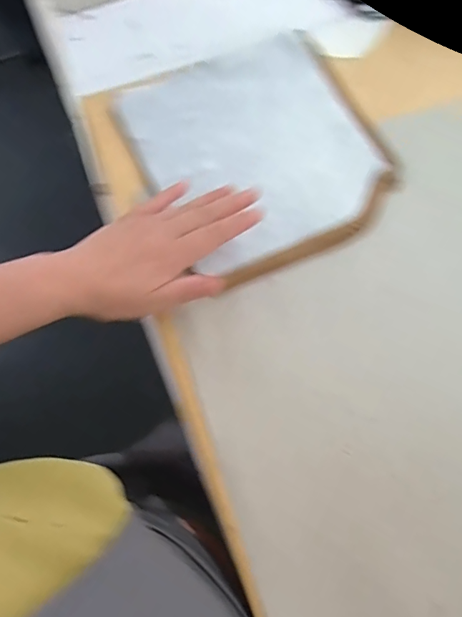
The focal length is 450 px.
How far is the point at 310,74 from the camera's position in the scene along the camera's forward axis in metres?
0.461

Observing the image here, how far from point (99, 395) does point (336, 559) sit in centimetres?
33.6

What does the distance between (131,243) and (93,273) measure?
41mm

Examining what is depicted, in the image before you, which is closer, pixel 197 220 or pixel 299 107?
pixel 197 220

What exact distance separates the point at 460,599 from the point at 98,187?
1.481 ft

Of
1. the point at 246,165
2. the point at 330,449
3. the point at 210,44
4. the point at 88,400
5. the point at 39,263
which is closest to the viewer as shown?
the point at 39,263

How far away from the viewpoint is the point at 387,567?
1.047 feet

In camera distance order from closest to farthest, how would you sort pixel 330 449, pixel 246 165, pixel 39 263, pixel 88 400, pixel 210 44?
1. pixel 39 263
2. pixel 330 449
3. pixel 246 165
4. pixel 210 44
5. pixel 88 400

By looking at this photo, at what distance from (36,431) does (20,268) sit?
0.265 meters

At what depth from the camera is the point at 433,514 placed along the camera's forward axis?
32.3 cm

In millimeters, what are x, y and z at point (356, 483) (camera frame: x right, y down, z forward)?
(97, 136, 348)

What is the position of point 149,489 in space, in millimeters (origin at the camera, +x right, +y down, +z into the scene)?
(-72, 160, 396)

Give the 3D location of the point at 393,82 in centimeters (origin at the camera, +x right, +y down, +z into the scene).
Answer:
(16.9, -23.5, 46.7)

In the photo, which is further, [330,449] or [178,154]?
[178,154]

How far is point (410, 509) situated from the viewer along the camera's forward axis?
0.329 m

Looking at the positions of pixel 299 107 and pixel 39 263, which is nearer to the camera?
pixel 39 263

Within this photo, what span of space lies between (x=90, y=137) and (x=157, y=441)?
0.332 m

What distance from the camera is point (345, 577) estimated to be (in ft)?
1.062

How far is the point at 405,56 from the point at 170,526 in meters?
0.510

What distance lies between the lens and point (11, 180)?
4.709ft

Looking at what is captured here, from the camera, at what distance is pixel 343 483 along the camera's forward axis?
0.350m

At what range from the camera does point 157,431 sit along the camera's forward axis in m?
0.536

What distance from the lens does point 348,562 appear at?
32.8 cm
